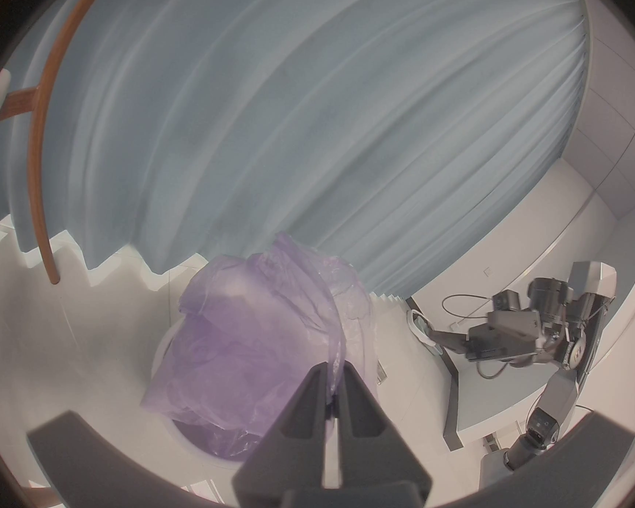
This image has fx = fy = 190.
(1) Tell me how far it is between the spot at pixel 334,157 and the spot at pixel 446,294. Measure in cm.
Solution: 205.8
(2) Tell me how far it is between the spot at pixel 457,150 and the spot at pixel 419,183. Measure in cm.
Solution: 19.0
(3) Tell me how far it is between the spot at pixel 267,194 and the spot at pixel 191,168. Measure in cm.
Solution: 16.8
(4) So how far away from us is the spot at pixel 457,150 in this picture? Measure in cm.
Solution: 52.2
